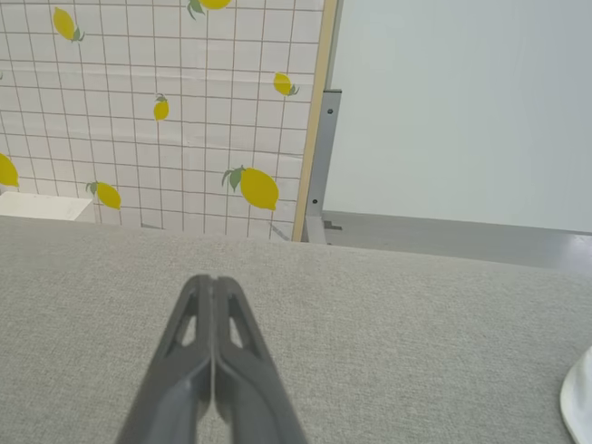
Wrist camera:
Which one is closer to the lens, the spot at pixel (337,311) or the spot at pixel (192,127), in this image? Answer in JSON.
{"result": "spot at pixel (337,311)"}
Which one is closer to the lens, the spot at pixel (486,438) or the spot at pixel (385,101), in this image? Answer in JSON.
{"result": "spot at pixel (486,438)"}
Which one is closer to the lens, the spot at pixel (100,435) or the spot at pixel (315,175), in this image? Answer in JSON.
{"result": "spot at pixel (100,435)"}
